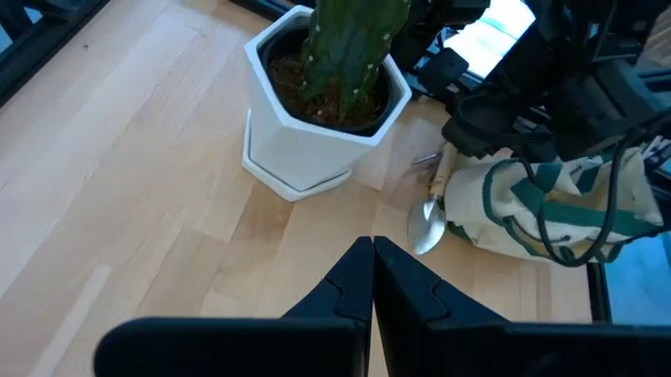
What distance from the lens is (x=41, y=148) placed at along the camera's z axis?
1.020 ft

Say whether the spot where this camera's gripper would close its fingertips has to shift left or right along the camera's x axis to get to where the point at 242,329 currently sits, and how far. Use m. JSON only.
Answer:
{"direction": "left", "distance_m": 0.020}

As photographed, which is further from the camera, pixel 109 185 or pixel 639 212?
pixel 639 212

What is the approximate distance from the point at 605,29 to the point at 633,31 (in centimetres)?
3.7

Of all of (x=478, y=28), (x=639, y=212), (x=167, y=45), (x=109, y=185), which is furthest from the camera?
(x=478, y=28)

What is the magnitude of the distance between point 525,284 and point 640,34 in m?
0.294

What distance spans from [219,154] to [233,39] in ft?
0.565

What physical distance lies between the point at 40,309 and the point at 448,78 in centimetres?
45.4

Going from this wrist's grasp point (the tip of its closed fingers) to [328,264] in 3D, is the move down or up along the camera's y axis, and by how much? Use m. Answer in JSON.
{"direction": "down", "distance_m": 0.057}

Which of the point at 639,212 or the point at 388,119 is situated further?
the point at 639,212

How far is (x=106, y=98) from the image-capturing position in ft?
1.148

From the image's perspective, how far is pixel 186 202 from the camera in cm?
33.5

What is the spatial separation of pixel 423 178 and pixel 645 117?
227mm

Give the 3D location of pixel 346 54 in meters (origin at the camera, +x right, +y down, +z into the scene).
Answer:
(0.006, -0.100, 0.248)

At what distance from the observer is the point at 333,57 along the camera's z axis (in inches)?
9.79

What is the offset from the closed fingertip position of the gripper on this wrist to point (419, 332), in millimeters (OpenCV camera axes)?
(4, 6, -50)

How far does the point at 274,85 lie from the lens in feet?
0.878

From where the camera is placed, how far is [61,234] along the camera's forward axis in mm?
289

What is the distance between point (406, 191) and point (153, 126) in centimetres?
29.8

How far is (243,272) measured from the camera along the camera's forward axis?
32.6 centimetres

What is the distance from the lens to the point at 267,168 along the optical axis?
1.127ft

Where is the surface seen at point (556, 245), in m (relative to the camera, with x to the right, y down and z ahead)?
(0.231, 0.057, 0.357)

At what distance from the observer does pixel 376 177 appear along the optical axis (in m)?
0.423

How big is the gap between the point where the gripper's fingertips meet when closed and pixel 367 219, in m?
0.287

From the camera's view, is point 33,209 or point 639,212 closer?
point 33,209

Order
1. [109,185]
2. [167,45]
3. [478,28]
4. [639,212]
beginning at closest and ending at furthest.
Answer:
[109,185], [639,212], [167,45], [478,28]

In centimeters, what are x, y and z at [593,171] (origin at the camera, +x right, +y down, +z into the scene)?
(25.7, -2.1, 33.8)
